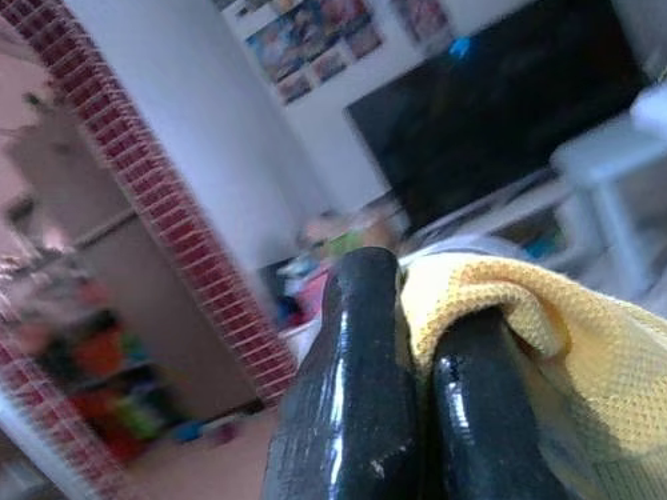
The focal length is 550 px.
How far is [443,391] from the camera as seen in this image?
0.061 metres

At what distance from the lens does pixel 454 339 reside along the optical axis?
0.068 m

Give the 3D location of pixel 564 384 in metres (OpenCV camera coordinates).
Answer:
(0.034, 0.020, 0.077)

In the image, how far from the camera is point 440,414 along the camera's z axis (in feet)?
0.199

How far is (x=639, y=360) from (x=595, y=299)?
0.43 inches

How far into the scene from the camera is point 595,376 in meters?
0.076

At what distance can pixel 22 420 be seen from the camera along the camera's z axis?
1049 mm

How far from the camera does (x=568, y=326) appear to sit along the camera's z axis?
3.00 inches

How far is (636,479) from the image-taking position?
0.237ft

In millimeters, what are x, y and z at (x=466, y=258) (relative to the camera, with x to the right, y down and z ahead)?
(19, 1, 76)

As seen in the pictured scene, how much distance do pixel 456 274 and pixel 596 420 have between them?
30 mm

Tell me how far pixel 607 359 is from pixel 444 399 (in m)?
0.031

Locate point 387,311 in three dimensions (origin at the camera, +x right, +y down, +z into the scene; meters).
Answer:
(0.007, 0.008, 0.071)

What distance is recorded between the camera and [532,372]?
0.065m

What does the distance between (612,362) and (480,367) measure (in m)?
0.026

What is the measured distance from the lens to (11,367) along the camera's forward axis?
1115 mm

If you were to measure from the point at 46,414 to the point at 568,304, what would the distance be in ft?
4.165
